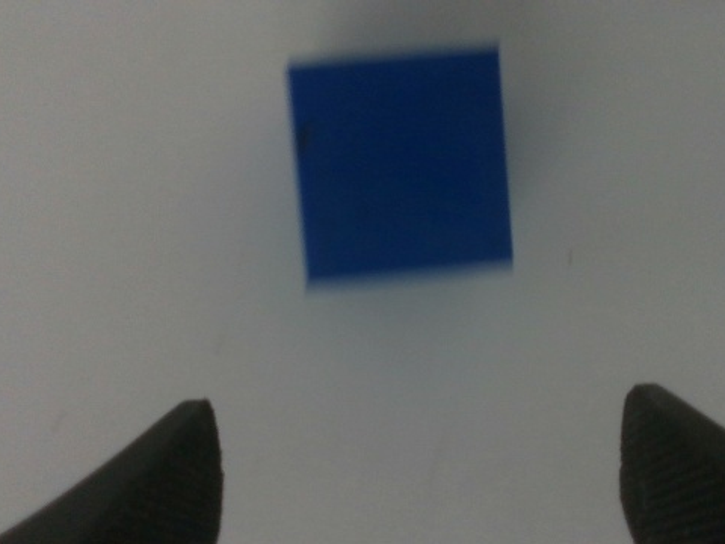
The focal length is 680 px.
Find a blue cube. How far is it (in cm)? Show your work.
Location: (397, 120)
Edge pixels: (297, 173), (504, 157)
Size in the image = sqrt((504 - 297)^2 + (173 - 157)^2) = 208 px
Physical size: about 5.0 cm
Distance = focal length * physical size / size in the image = 680 * 5.0 / 208 = 16.3 cm
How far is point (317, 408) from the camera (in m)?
0.219
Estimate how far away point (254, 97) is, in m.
0.211
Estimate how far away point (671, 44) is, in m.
0.215
